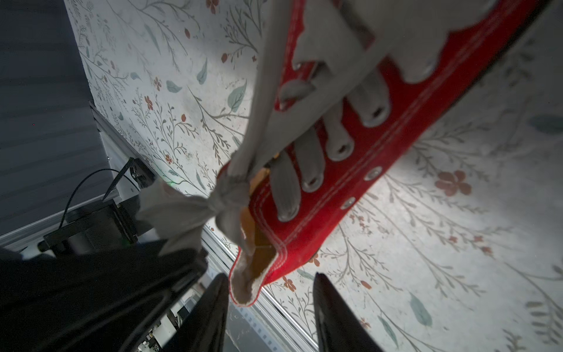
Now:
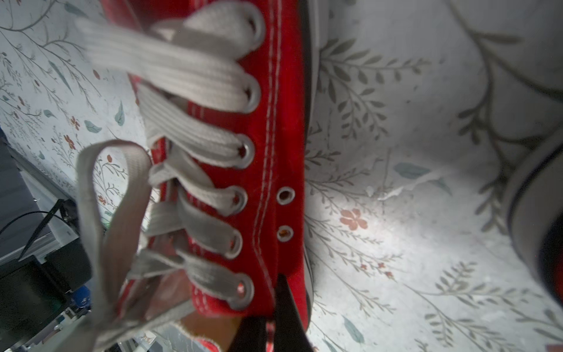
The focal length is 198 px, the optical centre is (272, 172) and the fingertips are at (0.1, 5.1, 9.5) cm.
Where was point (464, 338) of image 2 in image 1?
out of view
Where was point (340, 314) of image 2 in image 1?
[408, 291]
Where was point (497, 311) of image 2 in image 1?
out of view
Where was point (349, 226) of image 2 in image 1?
[446, 190]
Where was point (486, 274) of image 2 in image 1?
out of view
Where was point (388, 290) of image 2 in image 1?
[480, 269]
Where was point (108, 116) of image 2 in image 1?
[190, 75]
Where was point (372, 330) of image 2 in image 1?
[446, 312]
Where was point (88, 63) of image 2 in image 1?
[181, 22]
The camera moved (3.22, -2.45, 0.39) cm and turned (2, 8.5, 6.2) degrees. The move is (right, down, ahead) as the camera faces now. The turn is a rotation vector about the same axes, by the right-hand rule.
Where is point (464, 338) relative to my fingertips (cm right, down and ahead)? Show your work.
Same point in image 1: out of view, so can't triangulate
Depth by eye ~ 10.8 cm
Right of the camera ~ 10.5 cm
Down from the camera ~ 8.5 cm
From the fingertips = (right, down, depth) - fingertips = (10.5, 8.5, 10.8) - (0.1, 5.1, 9.5) = (10.4, 3.4, 1.3) cm
Would the fingertips close on that exact spot? no
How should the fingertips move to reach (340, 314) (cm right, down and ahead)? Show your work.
Same point in image 1: (408, 291)
Lens distortion: small
Without the rotation = (408, 291) rotated by (-2, -8.5, -6.2) degrees = (382, 277)
Parallax in x = 382 - 340 = 42 px
Pixels from centre = 382 - 272 = 110 px
Depth = (focal length * move right - pixels from centre * move ahead) / parallax = (198 * 3.22 - 110 * 0.39) / 42 = (637.56 - 42.9) / 42 = 594.66 / 42 = 14.2 cm
Right of the camera ~ 4.9 cm
Down from the camera ~ 9.6 cm
From the fingertips = (right, down, depth) - fingertips = (4.9, 9.6, 14.2) - (0.1, 5.1, 9.5) = (4.8, 4.5, 4.7) cm
Would the fingertips close on that exact spot? no
